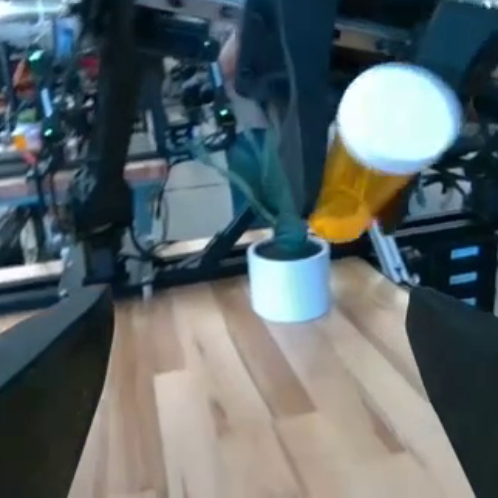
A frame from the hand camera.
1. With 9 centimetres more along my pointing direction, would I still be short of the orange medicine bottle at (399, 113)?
No.
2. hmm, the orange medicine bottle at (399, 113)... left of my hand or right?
Right.
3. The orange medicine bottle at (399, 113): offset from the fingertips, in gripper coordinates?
Right: 3.8 centimetres, then up: 3.7 centimetres, then forward: 4.6 centimetres.
